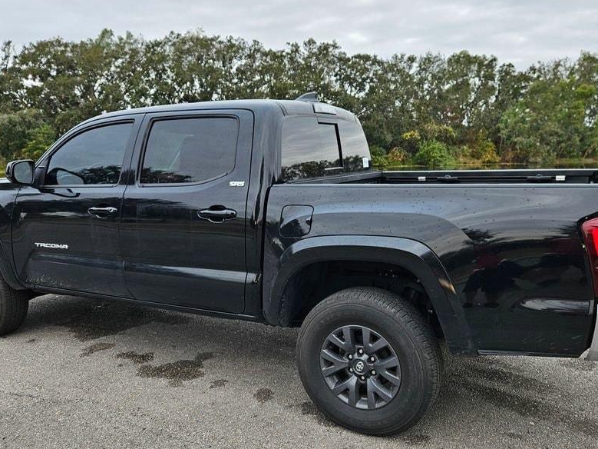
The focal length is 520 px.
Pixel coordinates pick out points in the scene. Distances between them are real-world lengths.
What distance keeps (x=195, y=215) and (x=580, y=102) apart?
57719 mm

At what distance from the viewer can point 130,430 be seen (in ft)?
9.40

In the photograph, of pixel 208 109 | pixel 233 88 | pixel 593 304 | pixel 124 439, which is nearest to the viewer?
pixel 593 304

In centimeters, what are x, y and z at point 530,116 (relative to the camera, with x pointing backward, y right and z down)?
(-5037, 2230, -1036)

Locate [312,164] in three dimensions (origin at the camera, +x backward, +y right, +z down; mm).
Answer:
(-3529, 88, -400)

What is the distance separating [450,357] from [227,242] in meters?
1.95

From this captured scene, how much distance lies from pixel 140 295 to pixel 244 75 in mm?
39449

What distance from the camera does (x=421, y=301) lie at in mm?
3126

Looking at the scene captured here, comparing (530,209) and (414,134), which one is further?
(414,134)

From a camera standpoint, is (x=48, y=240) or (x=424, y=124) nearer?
(x=48, y=240)

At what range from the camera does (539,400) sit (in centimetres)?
317

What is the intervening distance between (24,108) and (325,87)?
87.0ft

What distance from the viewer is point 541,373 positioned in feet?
11.7

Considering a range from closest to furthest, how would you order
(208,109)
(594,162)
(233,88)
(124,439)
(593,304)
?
1. (593,304)
2. (124,439)
3. (208,109)
4. (233,88)
5. (594,162)

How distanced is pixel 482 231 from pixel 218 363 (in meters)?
2.20

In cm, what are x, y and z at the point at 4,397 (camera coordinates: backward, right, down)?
(-325, -185, 109)

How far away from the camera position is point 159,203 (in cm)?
342

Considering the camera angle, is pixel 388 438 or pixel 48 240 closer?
pixel 388 438

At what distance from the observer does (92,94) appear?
45535 mm

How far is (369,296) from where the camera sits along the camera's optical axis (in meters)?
2.80

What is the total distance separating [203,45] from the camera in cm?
4121

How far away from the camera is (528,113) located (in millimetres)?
50755

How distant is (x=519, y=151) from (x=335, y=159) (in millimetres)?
49350
